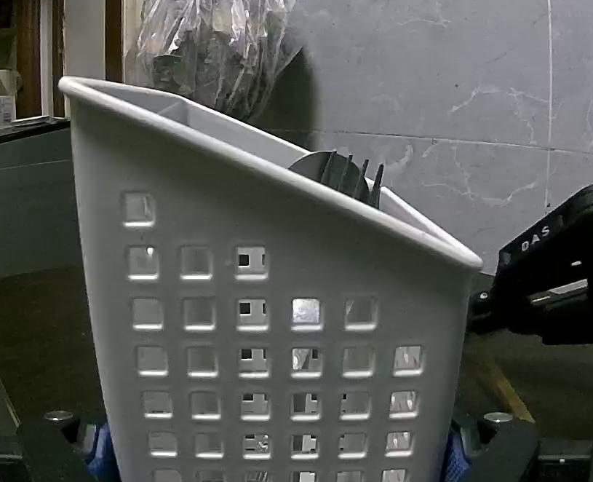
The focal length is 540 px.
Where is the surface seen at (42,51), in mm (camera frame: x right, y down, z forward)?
(-943, -721, 1798)

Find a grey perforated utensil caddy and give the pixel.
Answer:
[274, 314]

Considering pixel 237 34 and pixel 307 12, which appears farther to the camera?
pixel 307 12

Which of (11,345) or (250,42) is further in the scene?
(250,42)

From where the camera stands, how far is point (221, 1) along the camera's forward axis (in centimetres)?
62.9

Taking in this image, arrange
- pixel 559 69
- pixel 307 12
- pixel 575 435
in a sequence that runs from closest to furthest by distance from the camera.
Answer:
pixel 575 435
pixel 559 69
pixel 307 12

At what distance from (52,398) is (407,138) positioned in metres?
0.495

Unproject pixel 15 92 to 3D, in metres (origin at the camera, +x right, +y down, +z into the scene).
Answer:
(-1.045, -0.570, 1.797)

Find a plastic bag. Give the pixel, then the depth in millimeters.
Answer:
[215,15], 622 millimeters

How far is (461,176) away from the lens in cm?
59.5

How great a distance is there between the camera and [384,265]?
91 mm

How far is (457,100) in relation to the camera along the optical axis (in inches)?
22.92

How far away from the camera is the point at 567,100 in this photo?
48.1 centimetres

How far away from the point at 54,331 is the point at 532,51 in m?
0.527

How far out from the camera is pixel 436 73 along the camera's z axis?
598 millimetres

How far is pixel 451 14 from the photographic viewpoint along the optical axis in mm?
565

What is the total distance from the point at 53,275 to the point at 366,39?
480mm

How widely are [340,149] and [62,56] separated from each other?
1.440 m

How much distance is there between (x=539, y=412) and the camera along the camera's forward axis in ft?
0.987
